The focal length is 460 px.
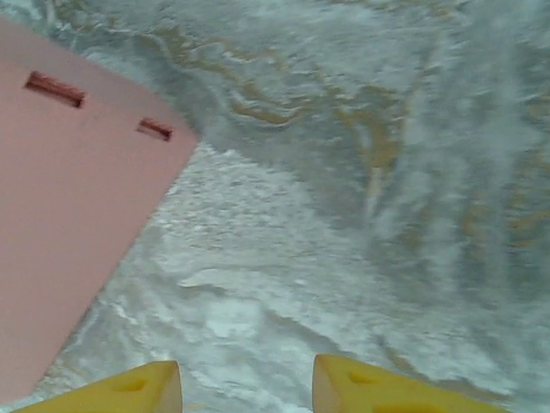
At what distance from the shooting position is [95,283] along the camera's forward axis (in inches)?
7.78

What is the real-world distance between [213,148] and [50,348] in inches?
4.65

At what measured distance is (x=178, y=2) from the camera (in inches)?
8.01

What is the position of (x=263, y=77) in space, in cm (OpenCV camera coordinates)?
(-0.5, -5.1, 18.2)

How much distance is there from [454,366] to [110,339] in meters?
0.139

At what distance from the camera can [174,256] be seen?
0.190 metres

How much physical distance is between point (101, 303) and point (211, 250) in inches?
2.44

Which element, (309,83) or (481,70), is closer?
(481,70)

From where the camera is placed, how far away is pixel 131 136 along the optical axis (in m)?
0.156

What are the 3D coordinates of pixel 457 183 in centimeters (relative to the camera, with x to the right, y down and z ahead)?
(5.8, -0.7, 15.1)

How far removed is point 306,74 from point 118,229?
9.7cm

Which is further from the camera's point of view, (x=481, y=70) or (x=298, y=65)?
(x=298, y=65)

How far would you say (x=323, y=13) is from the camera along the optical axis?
17.5 cm

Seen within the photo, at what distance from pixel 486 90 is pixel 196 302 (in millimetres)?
129

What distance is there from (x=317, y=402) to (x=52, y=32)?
0.761 ft

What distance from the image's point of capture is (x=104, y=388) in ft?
0.251

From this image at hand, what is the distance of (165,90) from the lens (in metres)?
0.201

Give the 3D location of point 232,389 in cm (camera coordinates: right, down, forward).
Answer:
(-1.6, 6.9, 17.3)

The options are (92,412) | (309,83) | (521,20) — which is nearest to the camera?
(92,412)

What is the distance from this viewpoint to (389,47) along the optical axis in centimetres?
16.4

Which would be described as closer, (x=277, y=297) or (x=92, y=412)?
(x=92, y=412)

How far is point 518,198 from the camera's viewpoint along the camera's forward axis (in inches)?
5.65

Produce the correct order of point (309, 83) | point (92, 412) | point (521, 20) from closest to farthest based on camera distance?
point (92, 412)
point (521, 20)
point (309, 83)
